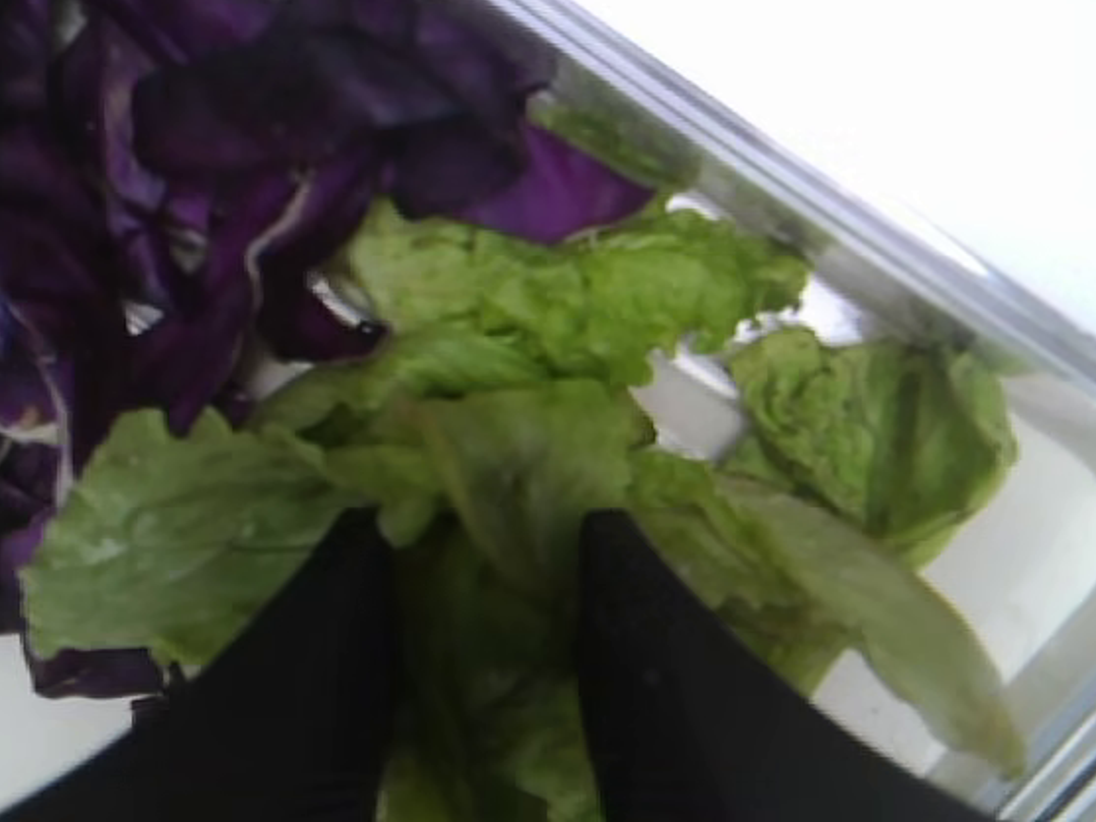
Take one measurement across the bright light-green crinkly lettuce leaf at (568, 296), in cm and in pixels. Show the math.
Physical size ≈ 5.8 cm
Opposite edges: (366, 294), (795, 299)
Size in pixels = sqrt((795 - 366)^2 + (299 - 294)^2) = 429 px
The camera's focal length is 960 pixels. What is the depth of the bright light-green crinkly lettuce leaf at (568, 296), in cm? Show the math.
Distance = focal length * physical size / size in pixels = 960 * 5.8 / 429 = 13.0 cm
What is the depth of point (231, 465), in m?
0.115
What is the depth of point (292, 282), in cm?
12.8
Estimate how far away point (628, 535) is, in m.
0.108
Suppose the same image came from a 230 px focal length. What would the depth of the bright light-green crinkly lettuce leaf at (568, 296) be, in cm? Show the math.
Distance = focal length * physical size / size in pixels = 230 * 5.8 / 429 = 3.1 cm
